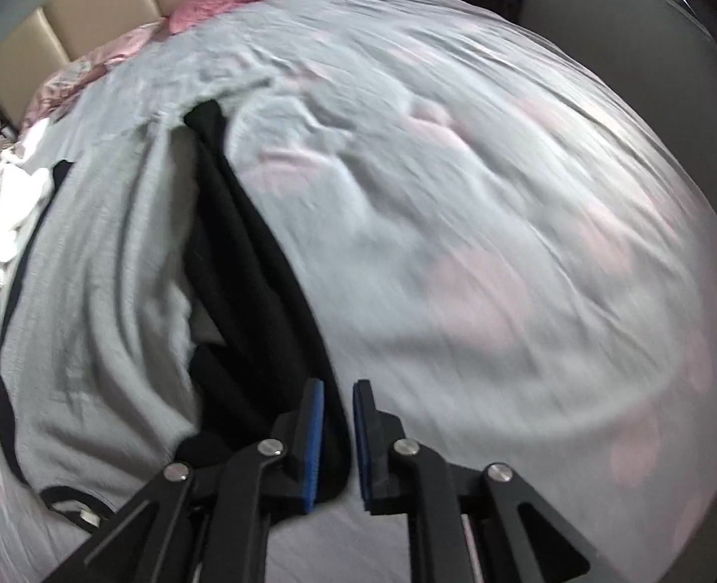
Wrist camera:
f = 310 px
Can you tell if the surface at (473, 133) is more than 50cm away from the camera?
no
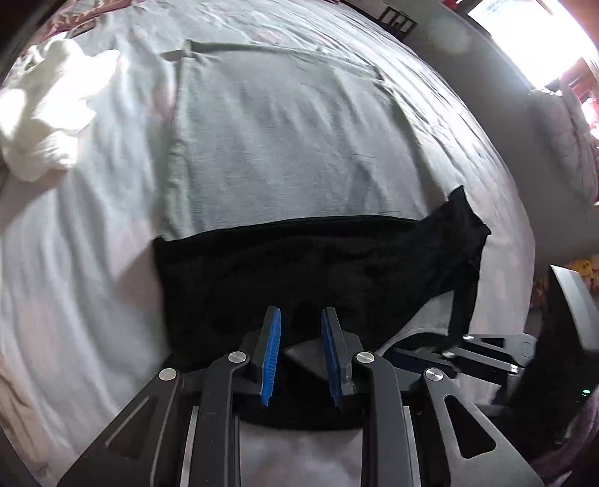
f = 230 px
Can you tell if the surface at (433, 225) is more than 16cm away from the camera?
yes
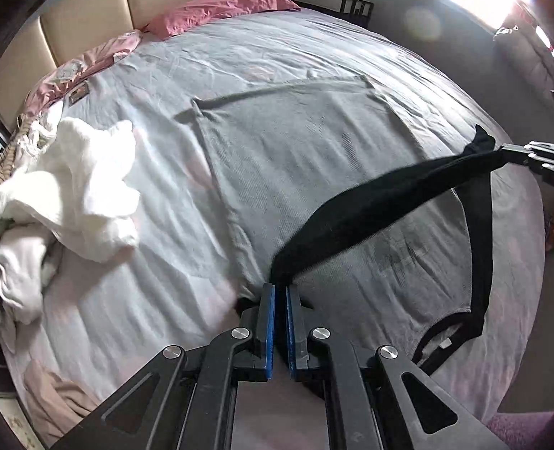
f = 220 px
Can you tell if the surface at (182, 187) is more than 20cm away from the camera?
yes
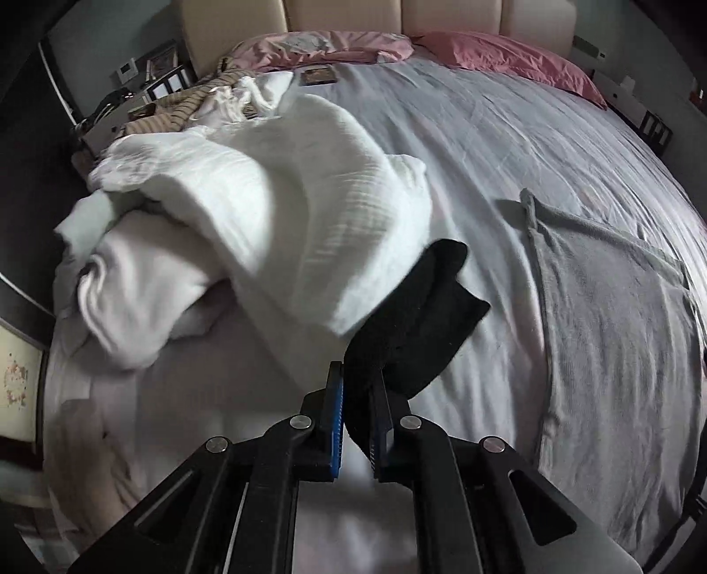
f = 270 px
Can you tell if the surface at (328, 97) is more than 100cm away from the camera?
no
